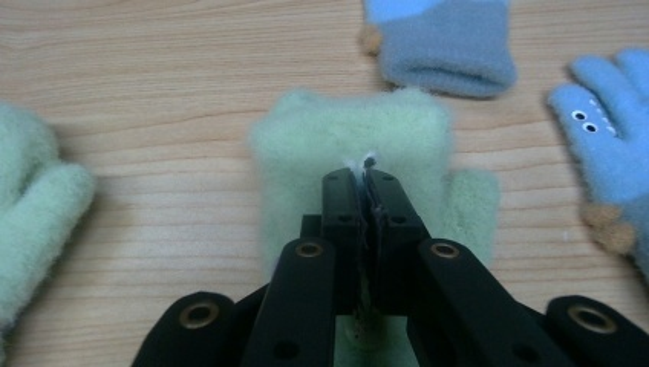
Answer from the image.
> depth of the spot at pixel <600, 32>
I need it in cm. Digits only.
17.6
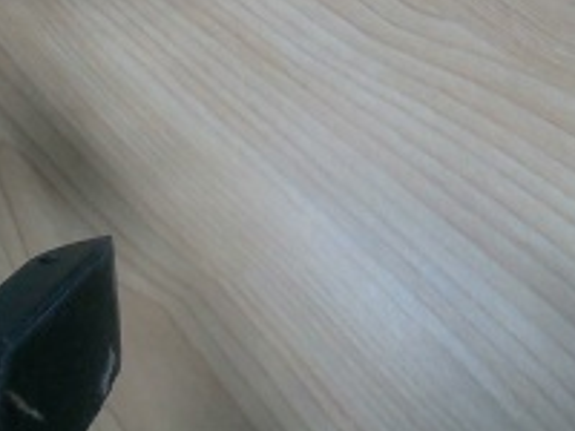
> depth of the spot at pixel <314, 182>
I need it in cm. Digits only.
16.1
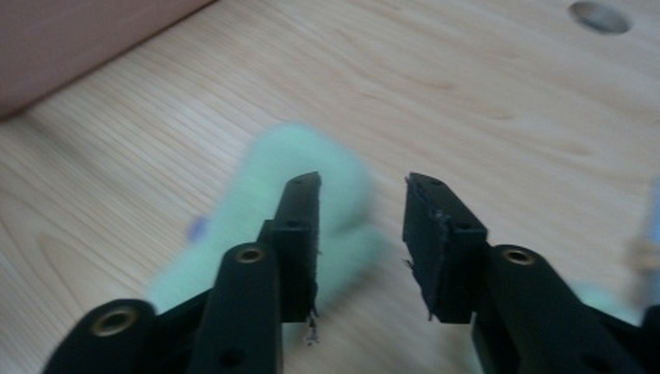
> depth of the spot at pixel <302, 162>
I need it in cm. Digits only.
16.5
